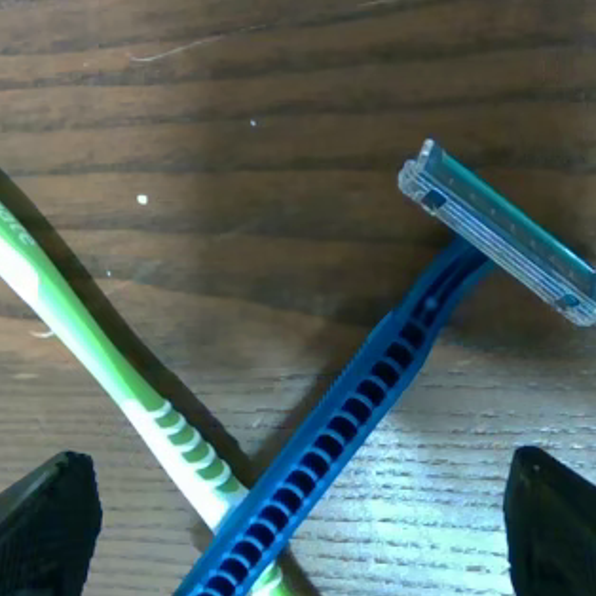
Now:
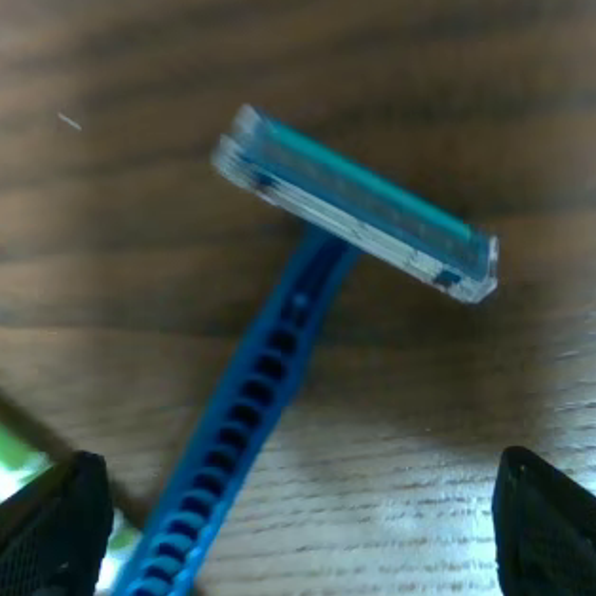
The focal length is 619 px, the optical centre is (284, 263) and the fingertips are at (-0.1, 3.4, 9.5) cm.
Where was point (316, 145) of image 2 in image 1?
[473, 174]
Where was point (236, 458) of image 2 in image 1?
[344, 442]
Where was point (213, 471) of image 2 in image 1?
[321, 452]
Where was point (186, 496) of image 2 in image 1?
[295, 469]
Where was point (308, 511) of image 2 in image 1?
[397, 487]
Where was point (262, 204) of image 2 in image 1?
[422, 214]
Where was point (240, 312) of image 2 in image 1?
[371, 305]
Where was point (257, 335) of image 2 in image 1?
[391, 327]
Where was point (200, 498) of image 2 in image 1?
[306, 473]
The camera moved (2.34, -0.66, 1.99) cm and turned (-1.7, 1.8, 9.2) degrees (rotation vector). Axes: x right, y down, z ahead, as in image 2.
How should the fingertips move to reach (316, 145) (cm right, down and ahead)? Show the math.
Match in image 1: (473, 174)
Lens distortion: small
Without the rotation = (473, 174) rotated by (1.7, -1.8, -9.2) degrees = (435, 129)
Shift in x = 435 - 316 = 119 px
Pixels from centre = 435 - 284 = 151 px
Depth = (focal length × move right - pixels from centre × move ahead) / shift = (619 × 2.34 - 151 × 1.99) / 119 = (1448.46 - 300.49) / 119 = 1147.97 / 119 = 9.6 cm
Right of the camera = (x - centre x) × depth / focal length = (316 - 284) × 9.6 / 619 = 0.5 cm
Down from the camera = (y - centre y) × depth / focal length = (145 - 263) × 9.6 / 619 = -1.8 cm
Offset = (right, down, depth) - fingertips = (0.5, -1.8, 9.6) - (-0.1, 3.4, 9.5) = (0.6, -5.2, 0.1) cm
Between the fingers? no
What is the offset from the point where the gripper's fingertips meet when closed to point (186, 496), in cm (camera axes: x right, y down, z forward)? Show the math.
Match in image 1: (295, 469)
Lens distortion: small
Without the rotation = (295, 469) rotated by (1.7, -1.8, -9.2) degrees = (307, 446)
Shift in x = 307 - 186 = 121 px
Pixels from centre = 307 - 284 = 23 px
Depth = (focal length × move right - pixels from centre × move ahead) / shift = (619 × 2.34 - 23 × 1.99) / 121 = (1448.46 - 45.77) / 121 = 1402.69 / 121 = 11.6 cm
Right of the camera = (x - centre x) × depth / focal length = (186 - 284) × 11.6 / 619 = -1.8 cm
Down from the camera = (y - centre y) × depth / focal length = (496 - 263) × 11.6 / 619 = 4.4 cm
Offset = (right, down, depth) - fingertips = (-1.8, 4.4, 11.6) - (-0.1, 3.4, 9.5) = (-1.7, 1.0, 2.1) cm
Between the fingers? no
